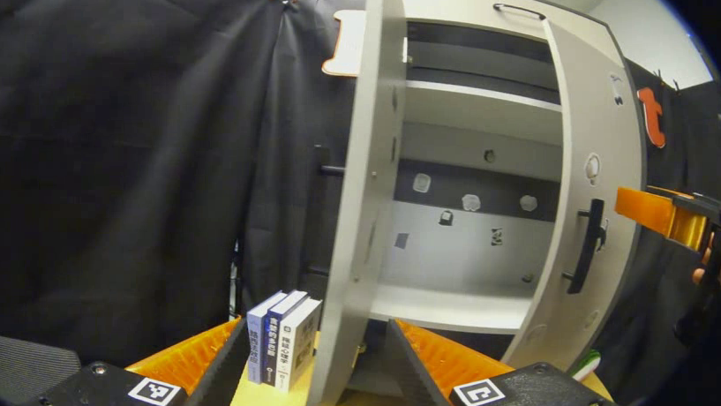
The camera is separated from pixel column 176, row 5 by 36.3 centimetres.
For pixel column 123, row 253 versus pixel column 509, row 203, the deeper object is pixel column 509, row 203.
For pixel column 112, row 137 versus pixel column 229, row 131, closer to the camera is pixel column 112, row 137.
Looking at pixel column 375, row 51 and pixel column 525, row 145, the one further back is pixel column 525, row 145.
The straight-line distance between pixel column 112, row 137 and pixel column 123, row 253 is 25.3 centimetres.
